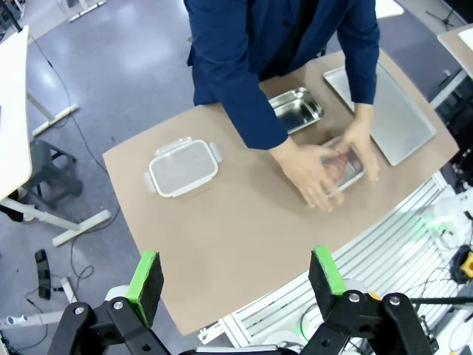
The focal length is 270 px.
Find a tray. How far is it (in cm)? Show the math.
Position in the image: (294, 106)
Opposite edges: (288, 91), (306, 126)
Apparent size = sqrt((306 - 288)**2 + (126 - 91)**2) = 39 px
True size ~ 12.5 cm
Distance = focal length * true size / apparent size = 270 * 12.5 / 39 = 86.5 cm
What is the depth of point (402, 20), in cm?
240.5
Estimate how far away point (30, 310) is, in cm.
137.9
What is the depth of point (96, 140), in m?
1.81
